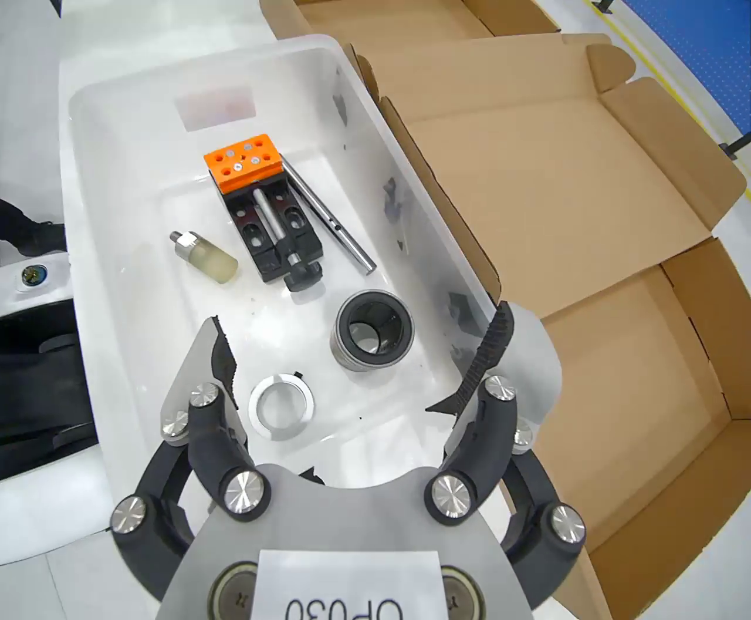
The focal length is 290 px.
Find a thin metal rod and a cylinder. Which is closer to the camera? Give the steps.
Thin metal rod: at (317, 205), depth ≈ 27.0 cm
Cylinder: at (374, 328), depth ≈ 24.3 cm
Depths: 24.3 < 27.0
Answer: cylinder
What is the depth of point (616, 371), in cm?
27.2
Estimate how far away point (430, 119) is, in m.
0.267
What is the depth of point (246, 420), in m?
0.222
